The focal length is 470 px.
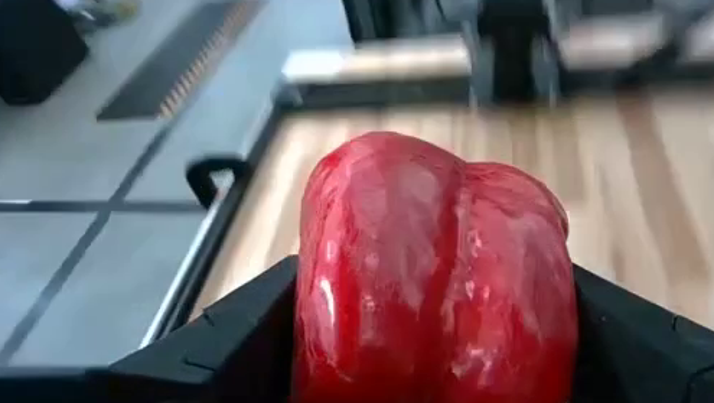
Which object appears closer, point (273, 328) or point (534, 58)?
point (273, 328)

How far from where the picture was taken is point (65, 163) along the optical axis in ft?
8.00

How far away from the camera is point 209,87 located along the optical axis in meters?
2.63

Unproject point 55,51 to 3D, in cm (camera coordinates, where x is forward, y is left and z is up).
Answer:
(301.7, 187.8, 93.8)

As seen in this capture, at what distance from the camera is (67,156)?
2.48 meters

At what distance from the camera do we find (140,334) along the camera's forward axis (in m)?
1.61

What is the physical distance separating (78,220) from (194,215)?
574 millimetres

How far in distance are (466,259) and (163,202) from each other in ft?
7.01

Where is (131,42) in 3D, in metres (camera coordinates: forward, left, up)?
(3.290, 1.540, 1.091)

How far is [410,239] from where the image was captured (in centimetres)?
7.9

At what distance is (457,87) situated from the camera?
683mm

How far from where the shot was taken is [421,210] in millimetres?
83

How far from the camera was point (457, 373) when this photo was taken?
2.91 inches

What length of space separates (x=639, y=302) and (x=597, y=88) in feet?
2.11

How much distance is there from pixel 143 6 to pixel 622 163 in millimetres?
3992

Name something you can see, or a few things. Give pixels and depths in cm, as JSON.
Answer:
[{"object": "red pepper", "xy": [437, 293], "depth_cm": 7.7}]

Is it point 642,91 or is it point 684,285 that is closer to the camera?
point 684,285

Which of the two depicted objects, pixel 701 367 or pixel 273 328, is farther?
pixel 273 328
